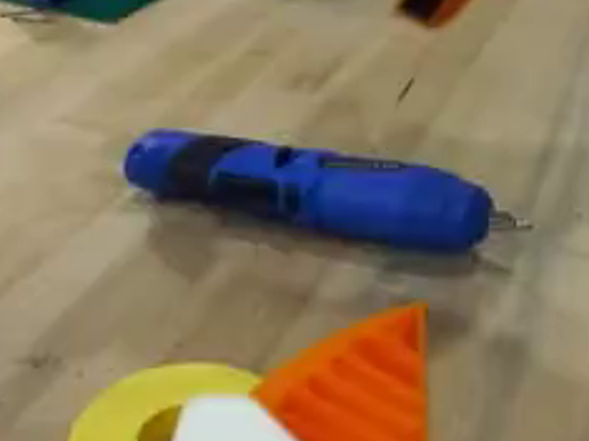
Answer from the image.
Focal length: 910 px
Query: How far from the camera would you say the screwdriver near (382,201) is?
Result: 48 centimeters
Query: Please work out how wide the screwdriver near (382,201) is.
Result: 4 centimeters
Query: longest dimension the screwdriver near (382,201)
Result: 23 centimeters
